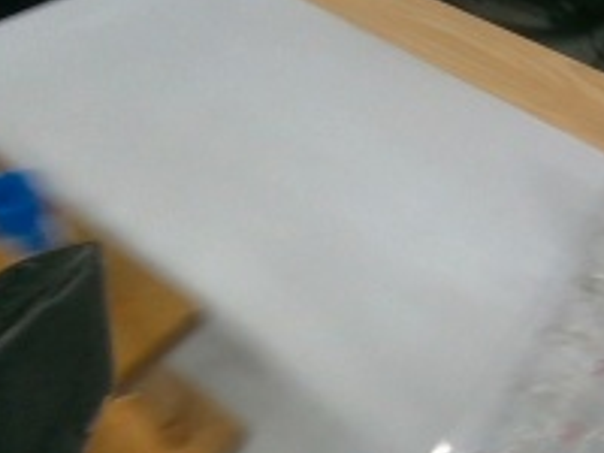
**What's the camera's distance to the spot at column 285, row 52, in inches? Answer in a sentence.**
The z-distance from the camera to the spot at column 285, row 52 is 17.3 inches.

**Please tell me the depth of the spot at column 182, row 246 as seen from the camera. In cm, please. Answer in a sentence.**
In camera coordinates, the spot at column 182, row 246 has a depth of 32.6 centimeters.

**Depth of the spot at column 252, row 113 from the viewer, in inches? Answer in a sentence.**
In camera coordinates, the spot at column 252, row 113 has a depth of 15.6 inches.

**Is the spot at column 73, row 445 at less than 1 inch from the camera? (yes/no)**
No.

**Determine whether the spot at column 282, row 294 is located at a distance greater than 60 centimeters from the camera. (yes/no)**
No.

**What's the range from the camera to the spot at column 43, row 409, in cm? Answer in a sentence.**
In this image, the depth of the spot at column 43, row 409 is roughly 7.2 centimeters.

